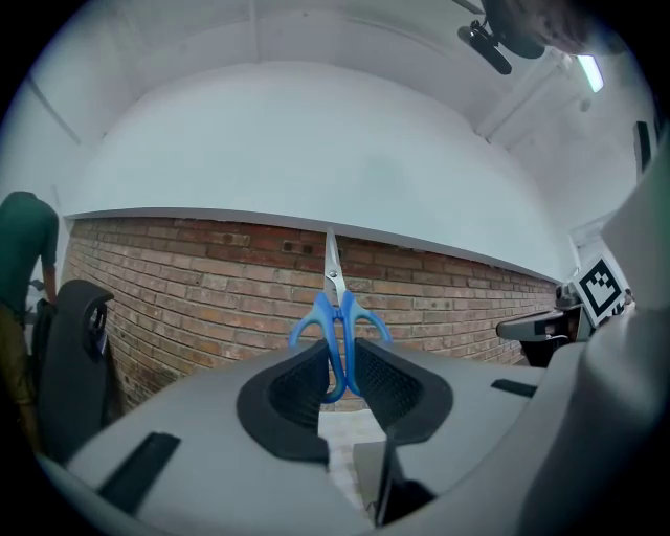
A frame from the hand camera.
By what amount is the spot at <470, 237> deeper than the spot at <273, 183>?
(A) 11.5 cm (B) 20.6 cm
A
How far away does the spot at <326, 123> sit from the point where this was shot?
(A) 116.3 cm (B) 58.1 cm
B
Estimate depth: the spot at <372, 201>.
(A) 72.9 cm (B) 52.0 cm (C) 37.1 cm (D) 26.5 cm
B
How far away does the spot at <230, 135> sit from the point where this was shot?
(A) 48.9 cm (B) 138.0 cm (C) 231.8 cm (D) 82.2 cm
A
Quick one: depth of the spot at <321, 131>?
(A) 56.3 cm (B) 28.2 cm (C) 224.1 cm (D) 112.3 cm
A
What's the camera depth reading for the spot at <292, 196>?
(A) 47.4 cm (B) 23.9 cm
A
